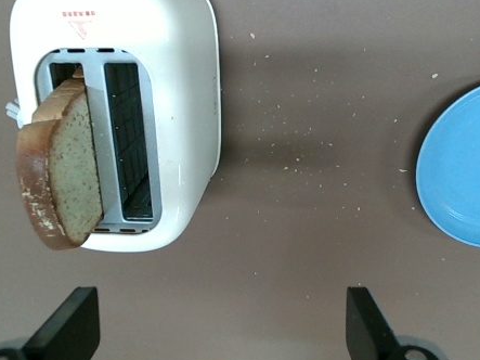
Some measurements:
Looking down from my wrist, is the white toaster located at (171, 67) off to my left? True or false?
True.
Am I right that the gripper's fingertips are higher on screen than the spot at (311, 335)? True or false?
True.
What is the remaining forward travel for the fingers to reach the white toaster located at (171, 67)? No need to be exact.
Around 14 centimetres.
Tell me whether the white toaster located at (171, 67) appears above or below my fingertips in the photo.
Above.
